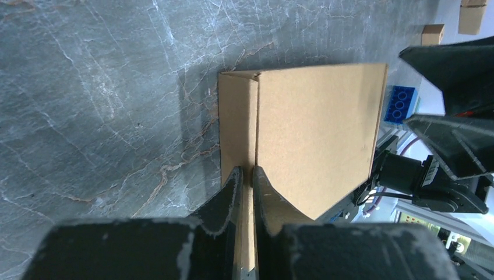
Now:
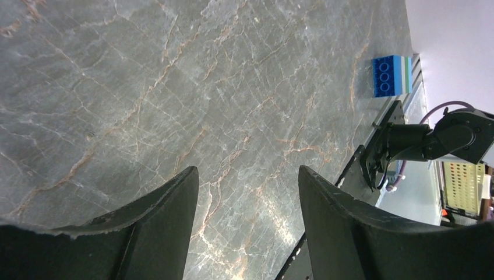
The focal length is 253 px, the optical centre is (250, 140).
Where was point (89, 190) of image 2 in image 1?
[161, 18]
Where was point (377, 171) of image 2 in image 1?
[366, 188]
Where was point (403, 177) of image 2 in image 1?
[377, 208]
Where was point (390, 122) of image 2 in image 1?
[387, 150]
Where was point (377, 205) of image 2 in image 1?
[352, 221]
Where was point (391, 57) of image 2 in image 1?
[412, 89]
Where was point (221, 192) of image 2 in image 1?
hidden
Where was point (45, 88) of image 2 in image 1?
out of view
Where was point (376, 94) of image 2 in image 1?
[385, 118]
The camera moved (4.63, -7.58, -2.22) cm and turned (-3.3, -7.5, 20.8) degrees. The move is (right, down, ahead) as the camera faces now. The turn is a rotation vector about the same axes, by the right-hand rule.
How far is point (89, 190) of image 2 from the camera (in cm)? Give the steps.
In image 1: (161, 18)
Lens distortion: small
Without the rotation = (161, 18) rotated by (3.3, 7.5, -20.8) degrees = (156, 39)
Parallax in y = 39 − 190 = -151 px
Pixels from centre = 39 − 140 = -101 px
Depth = (focal length × move down − pixels from centre × move ahead) / parallax = (253 × (-7.58) − (-101) × (-2.22)) / (-151) = (-1917.74 − 224.22) / (-151) = -2141.96 / (-151) = 14.2 cm
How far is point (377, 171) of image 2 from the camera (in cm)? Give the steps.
In image 1: (366, 188)
Lens distortion: small
Without the rotation = (366, 188) rotated by (3.3, 7.5, -20.8) degrees = (415, 123)
Parallax in y = 123 − 171 = -48 px
Pixels from centre = 123 − 140 = -17 px
Depth = (focal length × move down − pixels from centre × move ahead) / parallax = (253 × (-7.58) − (-17) × (-2.22)) / (-48) = (-1917.74 − 37.74) / (-48) = -1955.48 / (-48) = 40.7 cm
